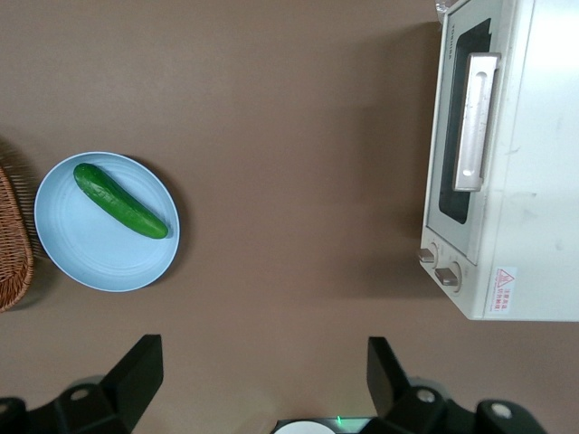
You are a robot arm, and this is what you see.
The gripper must shift which way to line up with the silver handle at (481,65), left or right? -> right
Is the silver handle at (481,65) higher or lower than the gripper's aim point in the wrist camera, and by what distance? In centimeters, please. -> 17.4 cm up
How far does the silver handle at (481,65) lie from the point of view of this shot? In centimeters, please. -> ~32.7 cm
